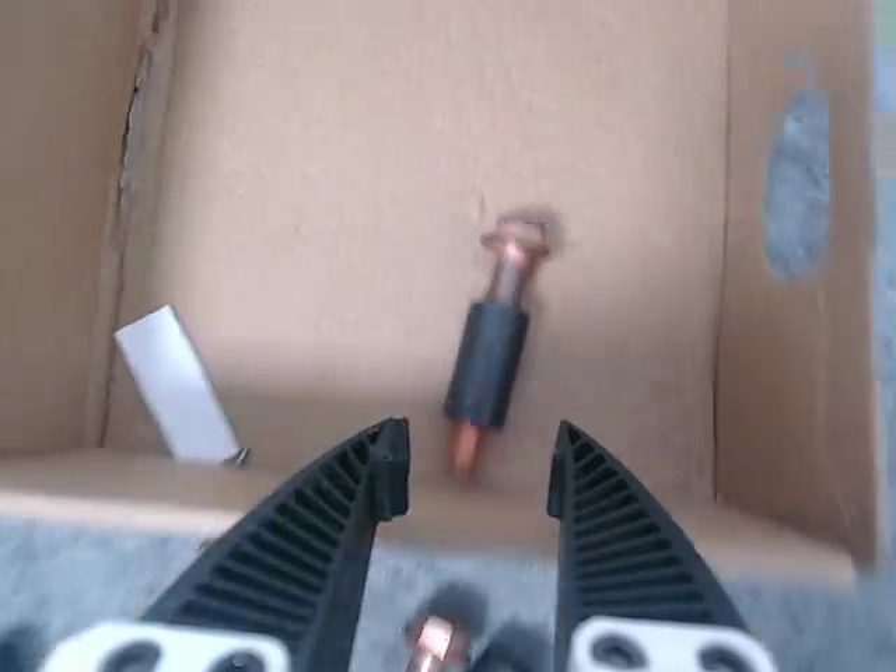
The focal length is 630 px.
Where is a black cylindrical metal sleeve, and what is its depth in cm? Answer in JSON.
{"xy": [478, 398], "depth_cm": 17.4}
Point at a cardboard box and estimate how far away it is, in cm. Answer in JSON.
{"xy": [287, 171], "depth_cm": 19.7}
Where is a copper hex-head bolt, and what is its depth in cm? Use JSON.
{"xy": [518, 244], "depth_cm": 18.6}
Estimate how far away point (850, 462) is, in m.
0.131
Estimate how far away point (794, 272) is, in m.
0.154
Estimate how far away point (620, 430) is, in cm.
18.9
